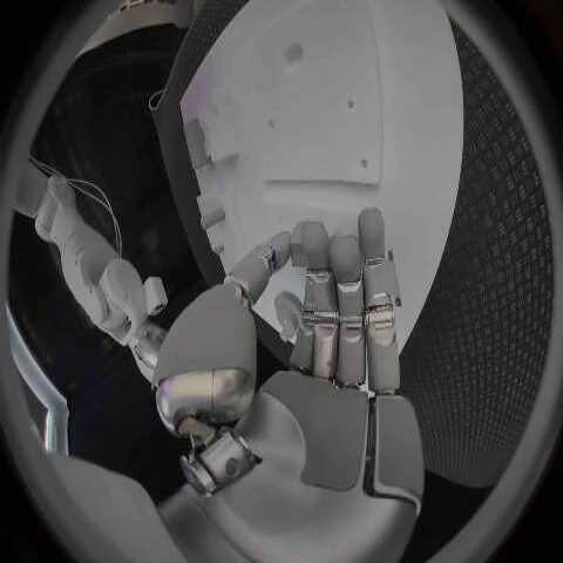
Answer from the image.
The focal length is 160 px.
From where the camera is, is the spot at pixel <185, 158> the more distant one compared to the spot at pixel <246, 158>?
a) No b) Yes
b) Yes
What's the camera's distance to the spot at pixel <246, 162>?
a) 16.2 cm b) 10.1 cm
a) 16.2 cm
Based on this photo, what's the distance between the spot at pixel <185, 158> and the spot at pixel <246, 158>?
a) 14.5 cm b) 48.8 cm c) 26.6 cm
c) 26.6 cm
please estimate depth for the spot at pixel <337, 338>
a) 5.2 cm b) 9.2 cm
b) 9.2 cm
Tell me how far into the scene the spot at pixel <169, 259> sits, measured from the camera.
a) 97.6 cm b) 155.1 cm
a) 97.6 cm
How far would I have to move to get from the spot at pixel <169, 259> to the spot at pixel <246, 162> in a straight line?
a) 53.5 cm b) 112.7 cm
b) 112.7 cm
